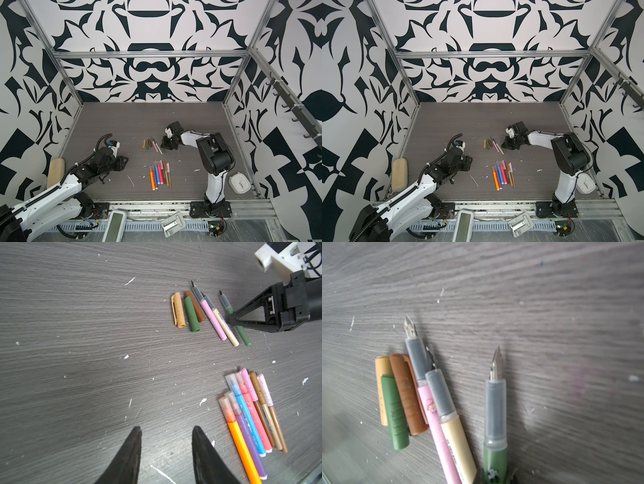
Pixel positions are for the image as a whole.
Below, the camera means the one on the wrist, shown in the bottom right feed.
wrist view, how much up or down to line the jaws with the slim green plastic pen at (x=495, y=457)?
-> up by 2.0 cm
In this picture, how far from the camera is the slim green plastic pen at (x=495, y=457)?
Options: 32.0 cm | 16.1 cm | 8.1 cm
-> 8.1 cm
